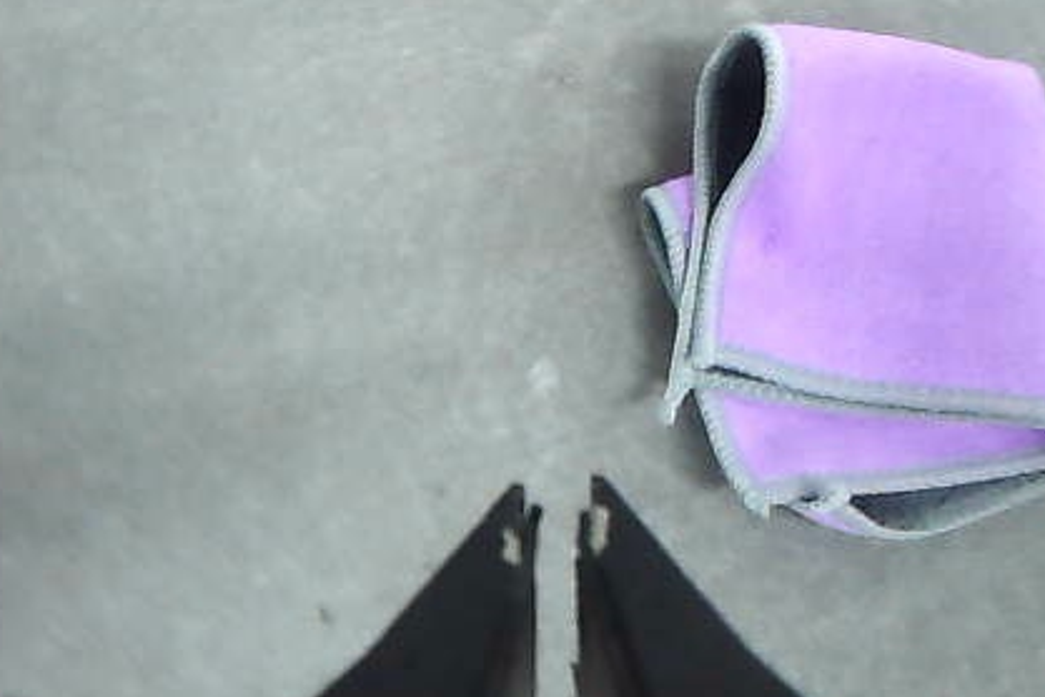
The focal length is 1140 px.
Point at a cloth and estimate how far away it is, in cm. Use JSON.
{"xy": [893, 367], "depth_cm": 33.1}
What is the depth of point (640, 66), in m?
0.369
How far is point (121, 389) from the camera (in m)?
0.305
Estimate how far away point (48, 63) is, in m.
0.331
